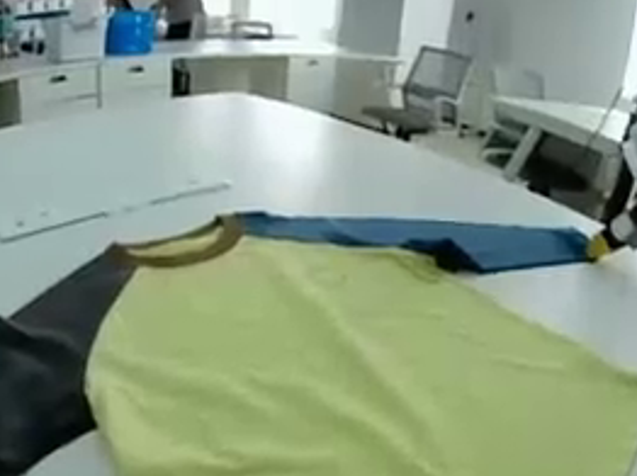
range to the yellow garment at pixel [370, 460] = 26 centimeters
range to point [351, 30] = 455 centimeters
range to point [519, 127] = 232 centimeters
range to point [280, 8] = 566 centimeters
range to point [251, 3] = 592 centimeters
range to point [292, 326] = 38 centimeters
